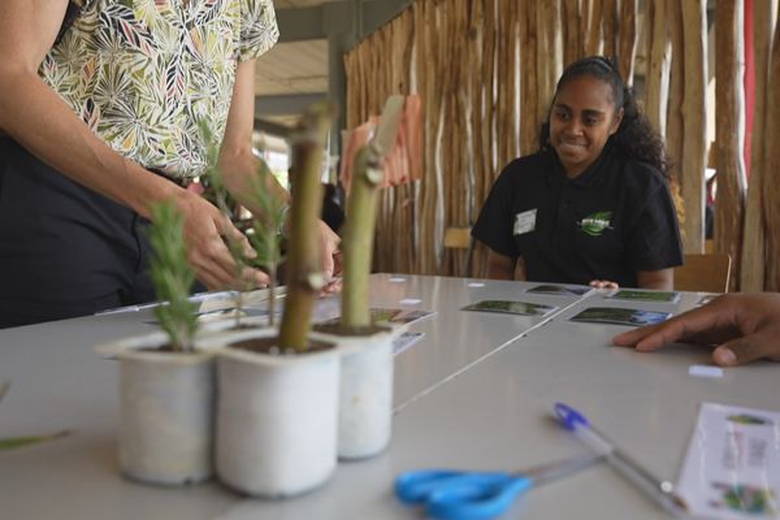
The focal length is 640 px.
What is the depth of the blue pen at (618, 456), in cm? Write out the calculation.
Edges: (554, 404), (689, 514)
Real size parallel to the image plane ~ 13.2 cm
Apparent size = sqrt((689 - 554)**2 + (514 - 404)**2) = 174 px
Distance = focal length * real size / apparent size = 640 * 13.2 / 174 = 48.6 cm
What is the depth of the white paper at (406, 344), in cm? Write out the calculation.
Edges: (394, 354), (425, 334)
Real size parallel to the image plane ~ 5.4 cm
Apparent size = sqrt((425 - 394)**2 + (354 - 334)**2) = 37 px
Distance = focal length * real size / apparent size = 640 * 5.4 / 37 = 93.4 cm
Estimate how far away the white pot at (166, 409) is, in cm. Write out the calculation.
Edges: (162, 333), (160, 484)
Real size parallel to the image plane ~ 10.0 cm
Apparent size = sqrt((162 - 160)**2 + (484 - 333)**2) = 151 px
Distance = focal length * real size / apparent size = 640 * 10.0 / 151 = 42.4 cm
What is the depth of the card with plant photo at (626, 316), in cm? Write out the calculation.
Edges: (578, 313), (665, 320)
Real size parallel to the image plane ~ 16.2 cm
Apparent size = sqrt((665 - 578)**2 + (320 - 313)**2) = 87 px
Distance = focal length * real size / apparent size = 640 * 16.2 / 87 = 119.2 cm
